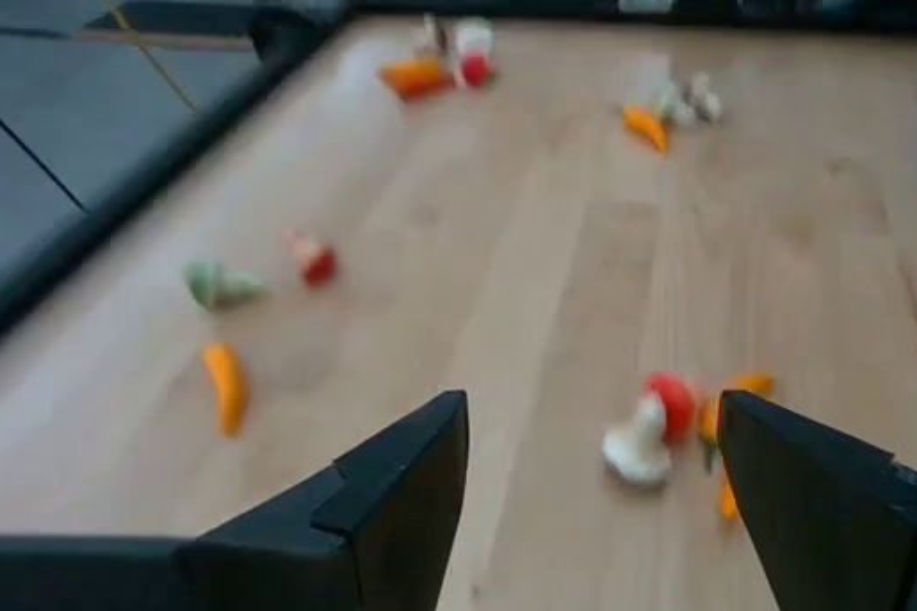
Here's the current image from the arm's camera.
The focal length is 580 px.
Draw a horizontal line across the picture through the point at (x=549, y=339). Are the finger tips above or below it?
Below
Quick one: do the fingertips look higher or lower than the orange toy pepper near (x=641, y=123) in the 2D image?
Lower
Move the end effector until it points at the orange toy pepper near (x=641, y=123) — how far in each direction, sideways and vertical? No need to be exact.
0.06 m right, 0.05 m up
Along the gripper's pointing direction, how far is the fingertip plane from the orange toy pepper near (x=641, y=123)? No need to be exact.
Around 0.36 m
